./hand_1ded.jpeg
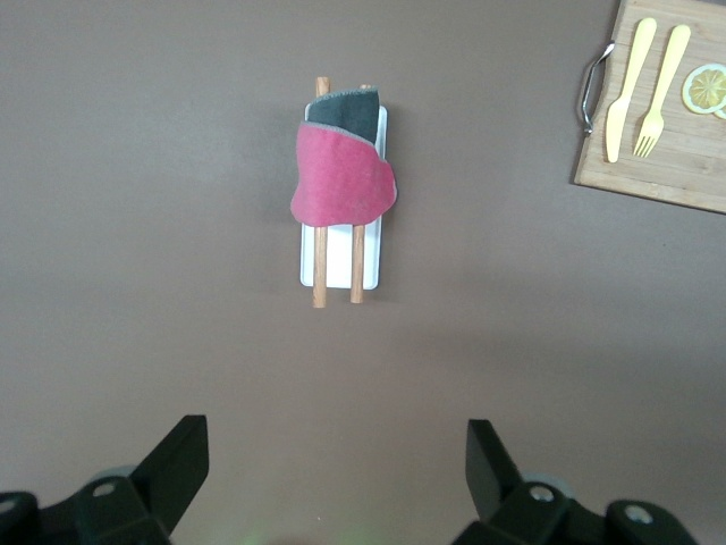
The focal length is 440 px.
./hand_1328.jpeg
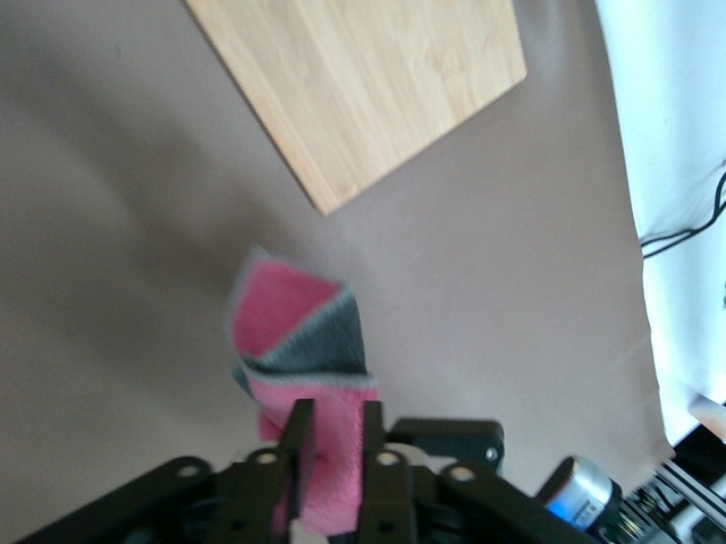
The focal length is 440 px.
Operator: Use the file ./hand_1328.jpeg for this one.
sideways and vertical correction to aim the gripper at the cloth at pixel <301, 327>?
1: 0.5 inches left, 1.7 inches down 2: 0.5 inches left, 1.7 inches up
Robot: 2
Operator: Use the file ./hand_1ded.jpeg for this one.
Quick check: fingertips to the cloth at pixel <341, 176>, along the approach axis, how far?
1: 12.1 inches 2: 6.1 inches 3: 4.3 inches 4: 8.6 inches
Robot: 1
